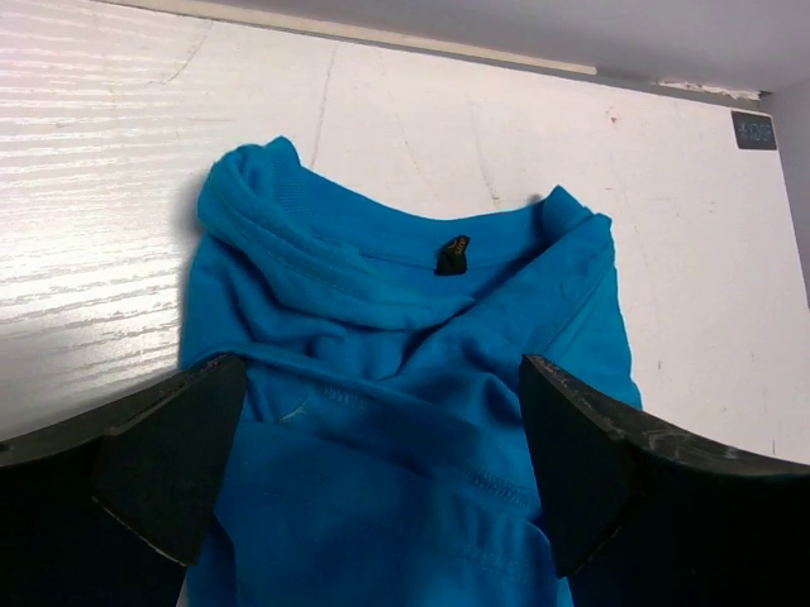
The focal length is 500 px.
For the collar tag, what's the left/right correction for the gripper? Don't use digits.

Twenty-six millimetres right.

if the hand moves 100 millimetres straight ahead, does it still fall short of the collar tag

No.

